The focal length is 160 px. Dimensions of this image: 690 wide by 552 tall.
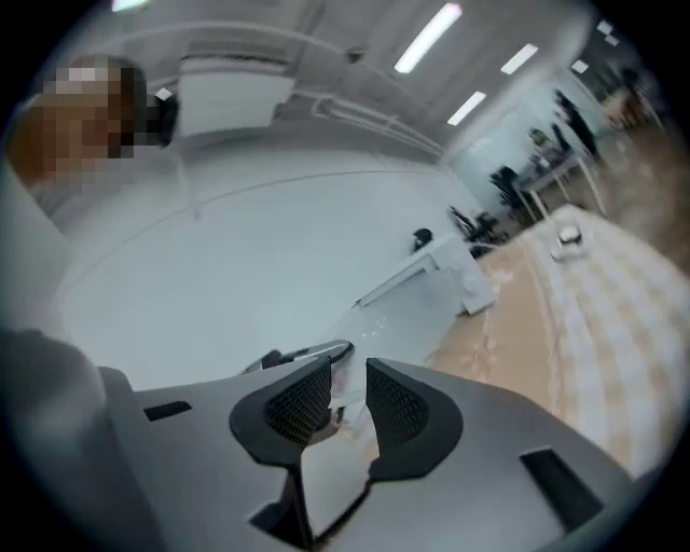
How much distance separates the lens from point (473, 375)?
0.26 metres

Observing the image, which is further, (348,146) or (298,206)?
(348,146)

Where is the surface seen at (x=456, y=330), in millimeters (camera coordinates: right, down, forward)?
(339, 153, 434)

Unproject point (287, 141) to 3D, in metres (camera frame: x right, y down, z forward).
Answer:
(-0.656, -1.557, 1.449)

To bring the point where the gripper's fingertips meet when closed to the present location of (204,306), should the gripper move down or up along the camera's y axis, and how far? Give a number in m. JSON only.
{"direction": "down", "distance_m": 0.078}

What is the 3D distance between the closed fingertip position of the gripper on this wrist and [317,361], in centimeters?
1.5

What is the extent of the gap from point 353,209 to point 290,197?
55.4 centimetres

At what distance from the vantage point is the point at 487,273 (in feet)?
1.76

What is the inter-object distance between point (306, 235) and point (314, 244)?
8.3 cm

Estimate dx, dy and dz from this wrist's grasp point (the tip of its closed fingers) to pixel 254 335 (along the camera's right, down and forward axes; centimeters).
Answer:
(-44.5, 22.2, 62.5)

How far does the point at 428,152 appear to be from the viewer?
3.54 meters

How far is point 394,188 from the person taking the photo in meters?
1.95

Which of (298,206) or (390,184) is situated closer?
(298,206)

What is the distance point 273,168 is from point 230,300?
1182 millimetres

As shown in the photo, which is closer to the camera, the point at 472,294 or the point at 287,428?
the point at 287,428

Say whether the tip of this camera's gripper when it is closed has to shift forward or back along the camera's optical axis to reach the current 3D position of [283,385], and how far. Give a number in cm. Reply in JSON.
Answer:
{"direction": "back", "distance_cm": 3.9}

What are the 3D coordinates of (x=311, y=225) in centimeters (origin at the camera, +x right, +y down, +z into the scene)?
(-25.1, -39.4, 113.1)

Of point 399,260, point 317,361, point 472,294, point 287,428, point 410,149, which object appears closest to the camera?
point 287,428

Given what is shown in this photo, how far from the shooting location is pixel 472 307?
413 mm

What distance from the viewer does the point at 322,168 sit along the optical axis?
4.871 ft

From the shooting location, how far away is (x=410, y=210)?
1883mm

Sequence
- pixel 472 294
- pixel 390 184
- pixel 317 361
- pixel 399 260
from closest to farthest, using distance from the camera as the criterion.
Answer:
pixel 317 361 < pixel 472 294 < pixel 399 260 < pixel 390 184

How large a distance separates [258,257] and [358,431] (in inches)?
36.95

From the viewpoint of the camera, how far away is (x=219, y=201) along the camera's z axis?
891 mm

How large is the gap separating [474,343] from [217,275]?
1.11 metres

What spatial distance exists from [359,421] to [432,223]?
2352 mm

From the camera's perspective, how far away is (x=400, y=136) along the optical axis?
2.27 metres
